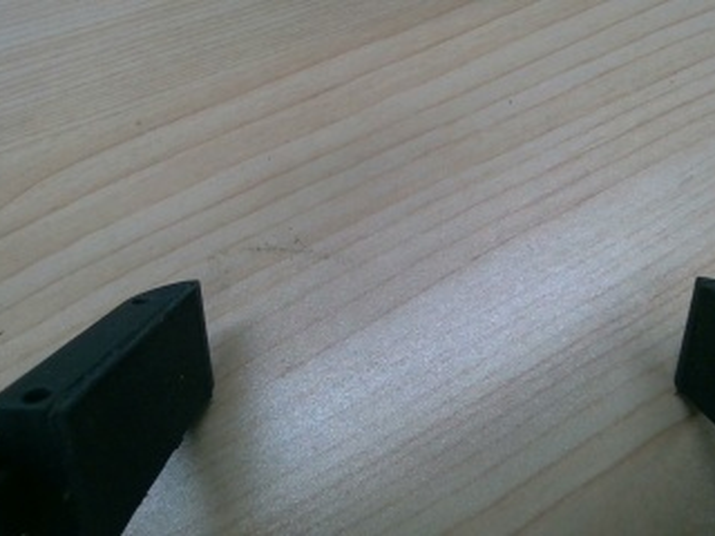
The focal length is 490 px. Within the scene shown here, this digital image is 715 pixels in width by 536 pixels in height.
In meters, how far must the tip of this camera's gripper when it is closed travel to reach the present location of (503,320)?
0.03

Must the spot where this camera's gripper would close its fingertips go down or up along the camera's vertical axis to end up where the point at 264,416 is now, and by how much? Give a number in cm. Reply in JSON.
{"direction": "down", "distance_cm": 2.9}

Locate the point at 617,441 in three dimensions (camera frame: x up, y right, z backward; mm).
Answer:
(-41, 62, -111)

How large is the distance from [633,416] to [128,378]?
11.0cm

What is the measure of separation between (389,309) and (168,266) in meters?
0.06

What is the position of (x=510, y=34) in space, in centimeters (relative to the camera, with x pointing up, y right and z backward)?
(8.7, 5.7, -17.5)

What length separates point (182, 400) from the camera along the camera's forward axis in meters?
0.09

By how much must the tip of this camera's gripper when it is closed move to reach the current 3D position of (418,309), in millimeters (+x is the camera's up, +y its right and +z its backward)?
(-3, -1, -17)

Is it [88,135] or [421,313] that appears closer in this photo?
[421,313]

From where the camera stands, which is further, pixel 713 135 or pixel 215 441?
pixel 713 135

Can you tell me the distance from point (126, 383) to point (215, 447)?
53 mm

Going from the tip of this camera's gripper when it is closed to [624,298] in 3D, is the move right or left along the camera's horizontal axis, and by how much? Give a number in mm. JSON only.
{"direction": "right", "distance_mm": 55}

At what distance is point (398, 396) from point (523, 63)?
125 millimetres

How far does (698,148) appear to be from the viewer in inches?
5.78

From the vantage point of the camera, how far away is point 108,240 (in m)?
0.15

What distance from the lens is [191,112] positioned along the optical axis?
0.547 ft

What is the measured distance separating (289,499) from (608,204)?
0.12 metres

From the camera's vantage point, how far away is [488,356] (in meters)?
0.12

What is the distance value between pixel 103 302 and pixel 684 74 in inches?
7.92

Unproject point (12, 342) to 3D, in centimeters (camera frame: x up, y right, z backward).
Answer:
(-2.0, -9.1, -13.4)

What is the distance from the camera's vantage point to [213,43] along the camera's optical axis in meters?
0.18

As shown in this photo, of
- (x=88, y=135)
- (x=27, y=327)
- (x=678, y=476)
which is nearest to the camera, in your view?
(x=678, y=476)

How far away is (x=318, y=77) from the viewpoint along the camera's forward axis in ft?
0.56

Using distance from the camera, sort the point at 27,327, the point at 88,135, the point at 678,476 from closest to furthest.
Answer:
the point at 678,476 < the point at 27,327 < the point at 88,135

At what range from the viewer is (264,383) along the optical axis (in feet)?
0.41

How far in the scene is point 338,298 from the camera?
0.13m

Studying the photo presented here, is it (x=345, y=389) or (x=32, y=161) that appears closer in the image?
(x=345, y=389)
